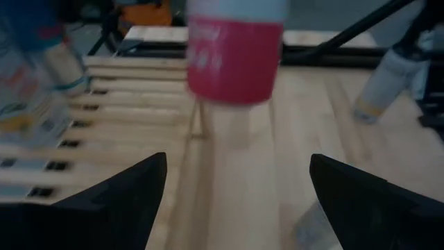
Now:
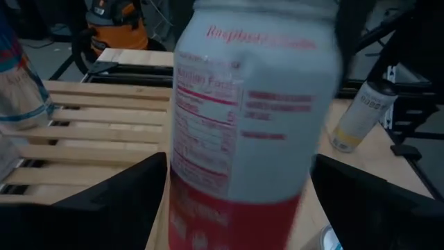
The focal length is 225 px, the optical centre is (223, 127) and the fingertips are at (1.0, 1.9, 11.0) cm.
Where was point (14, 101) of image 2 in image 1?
[61, 73]
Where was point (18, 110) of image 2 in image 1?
[64, 80]
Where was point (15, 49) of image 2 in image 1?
[59, 27]
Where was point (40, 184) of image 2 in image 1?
[87, 141]
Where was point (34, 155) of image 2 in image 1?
[81, 118]
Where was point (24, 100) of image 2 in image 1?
[68, 72]
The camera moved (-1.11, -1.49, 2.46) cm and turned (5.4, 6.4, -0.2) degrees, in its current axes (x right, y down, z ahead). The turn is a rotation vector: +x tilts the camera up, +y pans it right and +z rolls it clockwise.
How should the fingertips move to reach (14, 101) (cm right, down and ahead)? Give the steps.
Match in image 1: (61, 73)
Lens distortion: small
With the camera's turn undone = (61, 73) rotated by (-5.4, -6.4, 0.2) degrees = (23, 90)
Disparity in y = 90 - 101 = -11 px
Pixels from centre = 90 - 127 = -37 px
Depth = (focal length * move down - pixels from centre * move ahead) / disparity = (225 * (-1.49) - (-37) * 2.46) / (-11) = (-335.25 - (-91.02)) / (-11) = -244.23 / (-11) = 22.2 cm
Right of the camera: about -20.9 cm
Down from the camera: about -2.5 cm
From the fingertips = (right, down, depth) - fingertips = (-20.9, -2.5, 22.2) - (1.0, 1.9, 11.0) = (-21.9, -4.4, 11.2) cm
Would the fingertips close on that exact spot? no
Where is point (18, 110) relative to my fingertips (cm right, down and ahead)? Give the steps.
Match in image 1: (64, 80)
Lens distortion: small, but the parallax is too slight for a reliable depth
Depth by eye: about 22.3 cm
Right of the camera: about -20.6 cm
Down from the camera: about -1.6 cm
From the fingertips = (right, down, depth) - fingertips = (-20.6, -1.6, 22.3) - (1.0, 1.9, 11.0) = (-21.6, -3.5, 11.3) cm
Would the fingertips close on that exact spot? no
